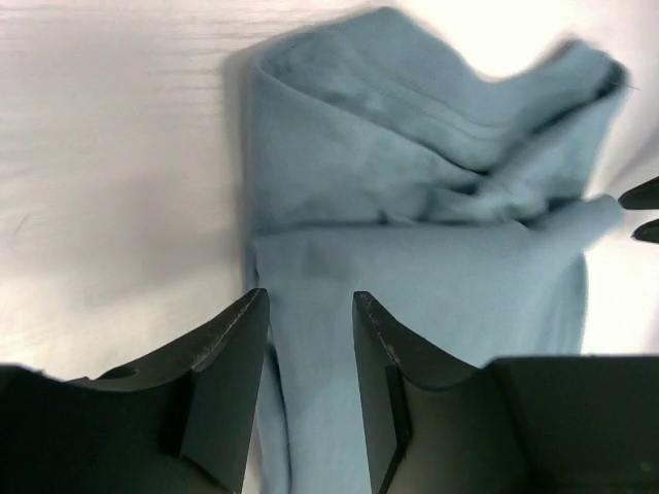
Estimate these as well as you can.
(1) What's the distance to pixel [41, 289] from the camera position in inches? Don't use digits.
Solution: Five inches
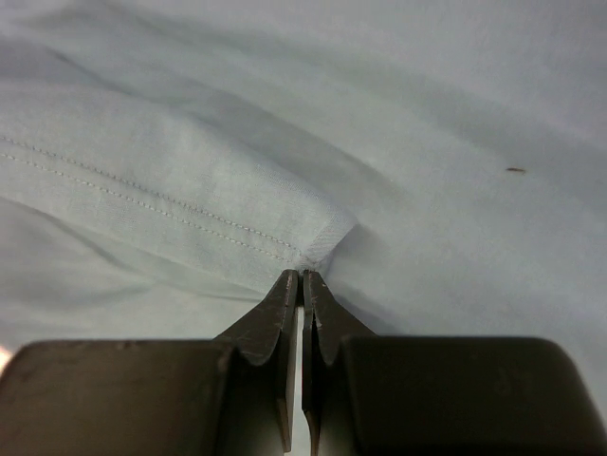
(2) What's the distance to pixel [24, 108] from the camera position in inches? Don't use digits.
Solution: Seven inches
